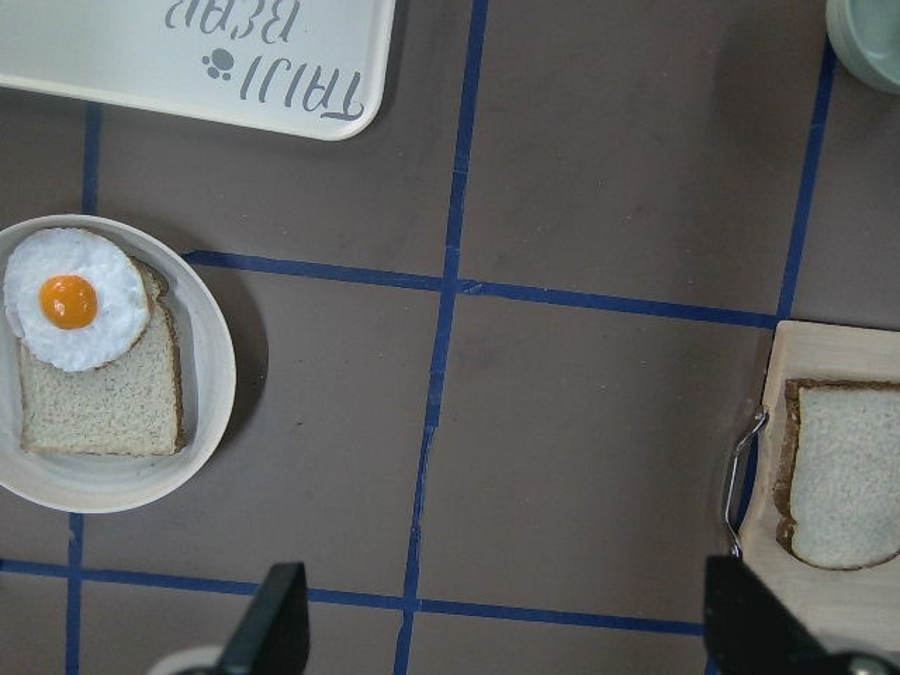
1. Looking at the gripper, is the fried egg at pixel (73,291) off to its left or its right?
left
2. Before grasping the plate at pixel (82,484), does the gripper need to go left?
Yes.
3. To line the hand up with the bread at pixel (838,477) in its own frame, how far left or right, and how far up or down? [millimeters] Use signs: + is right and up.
[257, -72]
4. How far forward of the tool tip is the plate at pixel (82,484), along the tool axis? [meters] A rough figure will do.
0.29
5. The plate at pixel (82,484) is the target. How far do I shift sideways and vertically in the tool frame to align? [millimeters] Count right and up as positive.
[-271, -77]
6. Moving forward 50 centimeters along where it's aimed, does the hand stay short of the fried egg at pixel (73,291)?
No.
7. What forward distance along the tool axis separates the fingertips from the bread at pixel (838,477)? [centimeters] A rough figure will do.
29
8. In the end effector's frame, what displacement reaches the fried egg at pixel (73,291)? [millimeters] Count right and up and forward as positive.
[-254, 58, 263]
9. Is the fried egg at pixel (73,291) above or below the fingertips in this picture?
Above.
